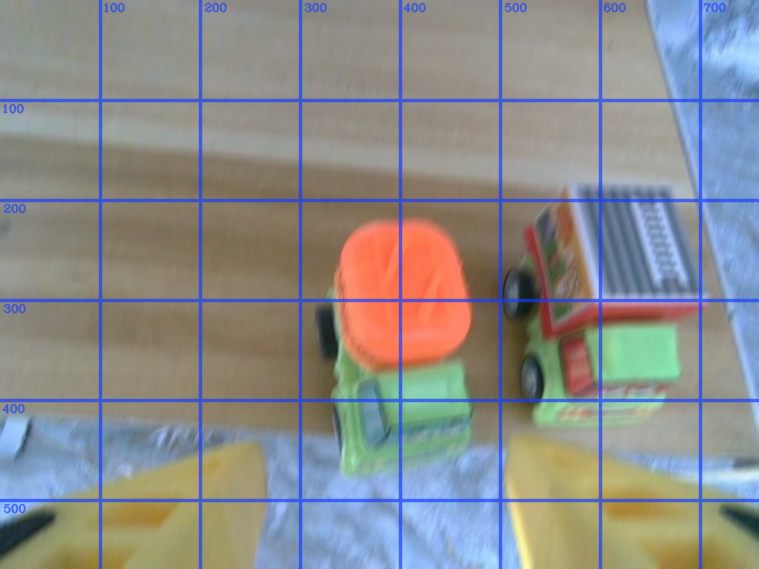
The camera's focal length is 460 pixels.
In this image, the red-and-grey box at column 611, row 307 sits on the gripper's right.
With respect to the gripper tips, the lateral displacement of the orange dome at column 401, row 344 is 0.3 centimeters to the right.
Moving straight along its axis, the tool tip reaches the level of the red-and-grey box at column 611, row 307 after 1.2 centimeters.
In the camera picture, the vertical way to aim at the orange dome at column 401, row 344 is up.
